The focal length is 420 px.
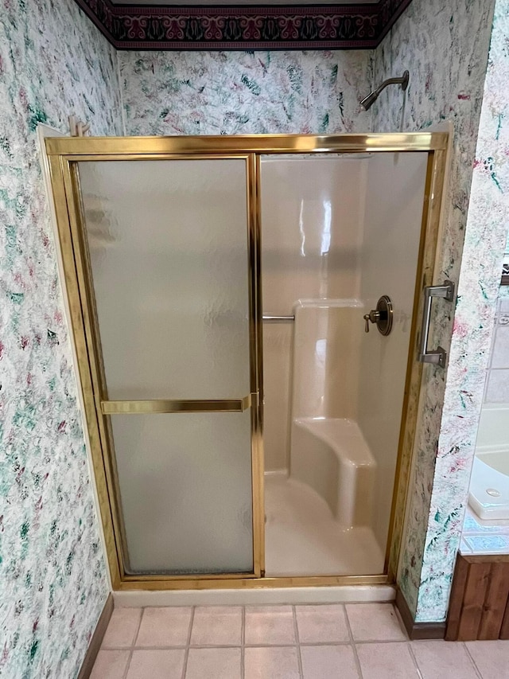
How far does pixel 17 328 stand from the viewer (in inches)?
39.9

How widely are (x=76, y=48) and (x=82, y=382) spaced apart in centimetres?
110

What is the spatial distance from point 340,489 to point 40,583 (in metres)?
1.27

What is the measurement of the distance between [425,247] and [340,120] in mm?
1010

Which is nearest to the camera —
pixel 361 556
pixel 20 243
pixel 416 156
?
pixel 20 243

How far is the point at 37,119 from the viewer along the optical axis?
1120 millimetres

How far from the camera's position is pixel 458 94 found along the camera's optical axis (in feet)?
3.67

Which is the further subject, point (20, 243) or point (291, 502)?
point (291, 502)

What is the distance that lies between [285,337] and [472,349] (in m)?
1.08

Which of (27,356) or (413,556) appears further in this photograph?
(413,556)

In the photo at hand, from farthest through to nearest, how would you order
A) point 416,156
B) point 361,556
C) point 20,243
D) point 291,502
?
point 291,502
point 361,556
point 416,156
point 20,243

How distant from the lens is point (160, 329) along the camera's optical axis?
53.1 inches

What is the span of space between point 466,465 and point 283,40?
1830 millimetres

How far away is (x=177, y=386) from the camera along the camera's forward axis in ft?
4.59

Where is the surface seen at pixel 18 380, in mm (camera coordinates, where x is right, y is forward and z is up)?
(-569, 1018, -98)

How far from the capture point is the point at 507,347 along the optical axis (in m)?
1.85

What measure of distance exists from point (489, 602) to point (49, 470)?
1465mm

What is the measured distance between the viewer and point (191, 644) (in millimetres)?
1479

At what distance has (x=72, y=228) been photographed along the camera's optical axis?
1239mm

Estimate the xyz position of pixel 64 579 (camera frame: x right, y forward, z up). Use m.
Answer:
(-0.56, 1.25, -0.71)

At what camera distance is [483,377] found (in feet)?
4.00

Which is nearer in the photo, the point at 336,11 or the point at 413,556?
the point at 413,556

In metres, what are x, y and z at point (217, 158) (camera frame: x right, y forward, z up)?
(-0.10, 1.19, 0.51)
